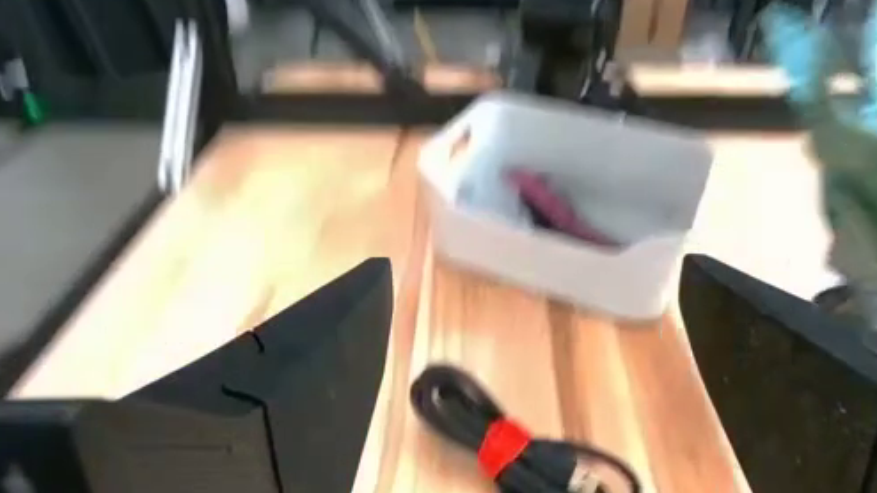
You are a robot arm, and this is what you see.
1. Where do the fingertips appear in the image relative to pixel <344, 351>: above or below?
above
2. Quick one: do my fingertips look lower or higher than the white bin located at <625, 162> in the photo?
lower
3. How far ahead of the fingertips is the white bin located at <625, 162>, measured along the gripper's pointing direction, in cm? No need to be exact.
34
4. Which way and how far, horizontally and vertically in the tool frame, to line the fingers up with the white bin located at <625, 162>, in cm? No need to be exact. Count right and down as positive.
(+10, +9)
